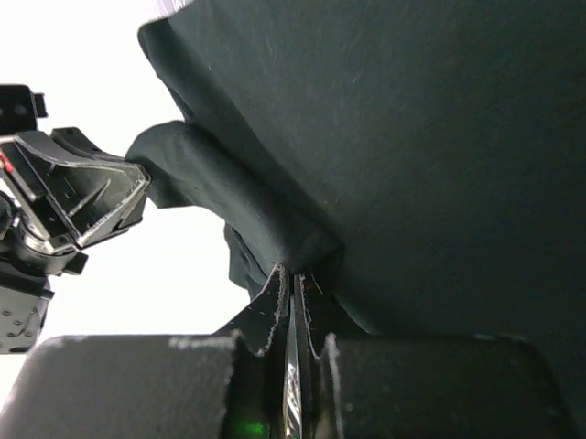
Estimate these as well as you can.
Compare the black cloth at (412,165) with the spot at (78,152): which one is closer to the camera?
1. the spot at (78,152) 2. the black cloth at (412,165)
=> 2. the black cloth at (412,165)
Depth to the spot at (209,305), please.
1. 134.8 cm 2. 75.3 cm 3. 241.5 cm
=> 2. 75.3 cm
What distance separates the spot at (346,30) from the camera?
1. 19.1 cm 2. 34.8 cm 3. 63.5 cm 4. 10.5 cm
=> 4. 10.5 cm
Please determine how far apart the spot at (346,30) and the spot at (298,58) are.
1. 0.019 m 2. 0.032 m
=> 2. 0.032 m
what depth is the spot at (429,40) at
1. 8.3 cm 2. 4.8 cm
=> 1. 8.3 cm
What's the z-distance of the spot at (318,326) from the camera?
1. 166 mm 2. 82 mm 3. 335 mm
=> 2. 82 mm
